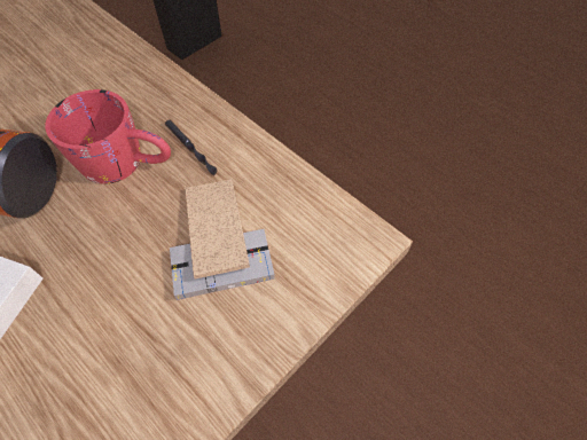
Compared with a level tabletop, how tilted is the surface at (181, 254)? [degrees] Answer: About 0°.
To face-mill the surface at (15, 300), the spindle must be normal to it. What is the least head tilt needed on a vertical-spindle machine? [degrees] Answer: About 90°.
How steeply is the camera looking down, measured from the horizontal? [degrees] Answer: About 58°.
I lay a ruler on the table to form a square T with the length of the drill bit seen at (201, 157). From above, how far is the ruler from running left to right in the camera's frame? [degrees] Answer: About 40°.
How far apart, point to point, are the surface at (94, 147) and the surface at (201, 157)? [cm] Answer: About 11.2 centimeters.
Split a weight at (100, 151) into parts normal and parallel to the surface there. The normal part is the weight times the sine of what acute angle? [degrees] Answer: About 2°.
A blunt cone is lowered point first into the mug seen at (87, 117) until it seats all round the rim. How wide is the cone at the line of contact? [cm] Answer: About 7.3 centimeters.
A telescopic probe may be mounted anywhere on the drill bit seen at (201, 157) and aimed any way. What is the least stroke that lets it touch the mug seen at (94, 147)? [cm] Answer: About 3.3 centimeters.
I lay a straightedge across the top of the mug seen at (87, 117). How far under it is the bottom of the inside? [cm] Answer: About 6.3 centimeters.
